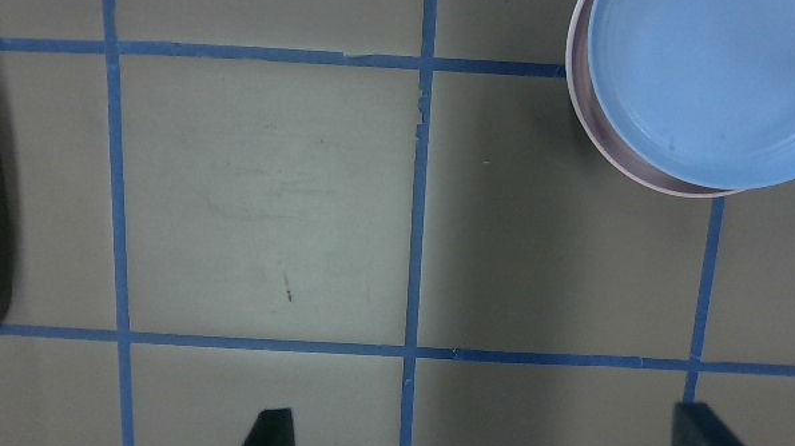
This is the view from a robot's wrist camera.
the blue plate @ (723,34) from fingertips, gripper axes - Right 18.9cm, up 14.1cm, forward 28.1cm.
